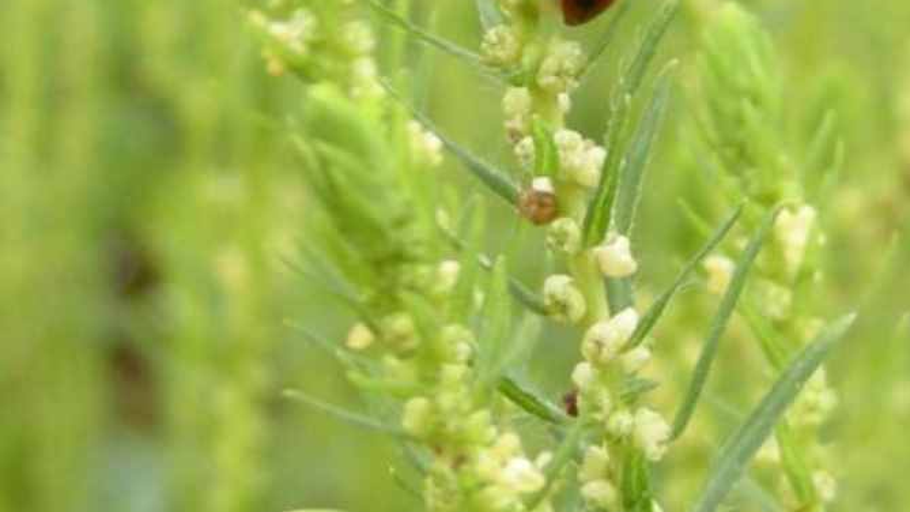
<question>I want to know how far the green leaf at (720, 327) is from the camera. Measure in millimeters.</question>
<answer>Estimated at 156 millimetres.</answer>
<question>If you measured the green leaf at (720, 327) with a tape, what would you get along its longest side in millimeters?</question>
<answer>Looks like 10 millimetres.</answer>
